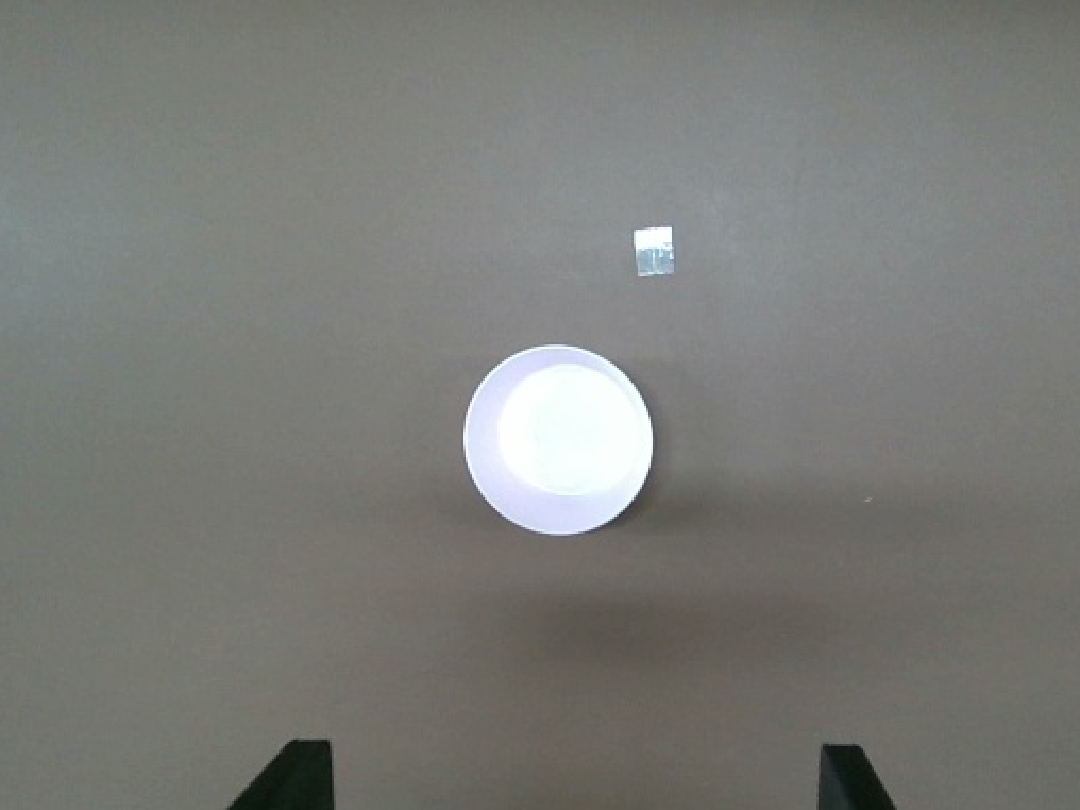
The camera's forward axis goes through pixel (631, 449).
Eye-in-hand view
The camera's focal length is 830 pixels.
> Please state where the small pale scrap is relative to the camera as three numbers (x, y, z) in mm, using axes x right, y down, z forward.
(16, -127, 536)
